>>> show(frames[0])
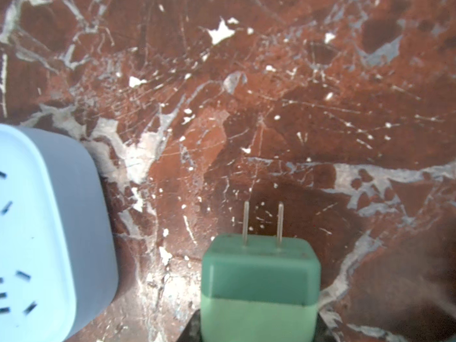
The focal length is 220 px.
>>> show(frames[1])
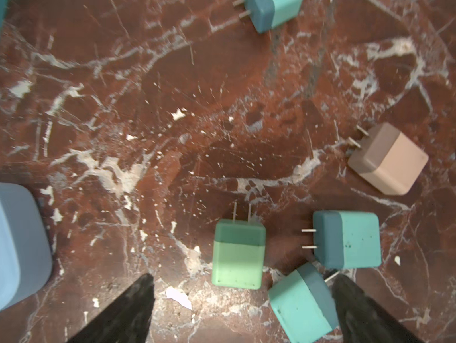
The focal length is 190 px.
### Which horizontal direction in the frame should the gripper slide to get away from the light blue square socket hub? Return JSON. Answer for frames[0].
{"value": "right"}

